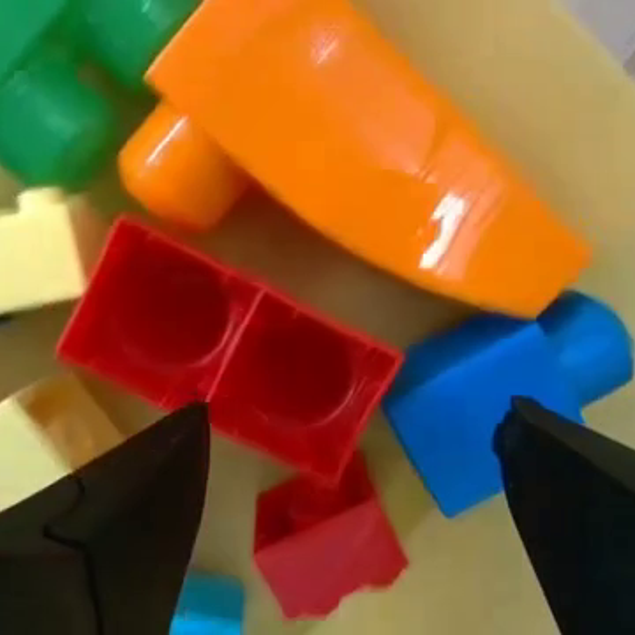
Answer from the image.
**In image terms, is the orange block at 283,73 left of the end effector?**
Yes

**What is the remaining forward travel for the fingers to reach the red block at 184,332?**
2.8 cm or so.

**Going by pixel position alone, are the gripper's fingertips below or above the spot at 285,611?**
In the picture, the gripper's fingertips are above the spot at 285,611.

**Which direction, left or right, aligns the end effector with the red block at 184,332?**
Left, judging by the image.

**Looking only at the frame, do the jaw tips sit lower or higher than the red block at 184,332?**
The jaw tips are lower in the frame.

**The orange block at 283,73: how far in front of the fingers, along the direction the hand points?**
Around 2.9 cm to go.

